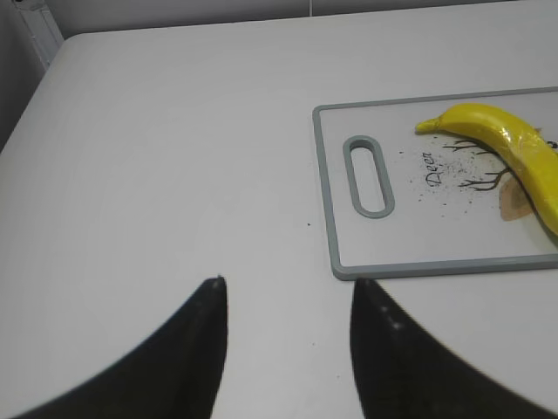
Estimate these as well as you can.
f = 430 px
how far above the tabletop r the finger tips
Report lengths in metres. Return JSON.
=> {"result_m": 0.220}
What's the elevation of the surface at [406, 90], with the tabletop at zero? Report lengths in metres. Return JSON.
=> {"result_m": 0.000}
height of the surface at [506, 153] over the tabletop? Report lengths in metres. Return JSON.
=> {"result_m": 0.021}
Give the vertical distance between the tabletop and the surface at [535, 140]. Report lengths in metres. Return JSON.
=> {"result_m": 0.035}
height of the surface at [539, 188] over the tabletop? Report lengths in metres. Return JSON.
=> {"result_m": 0.029}
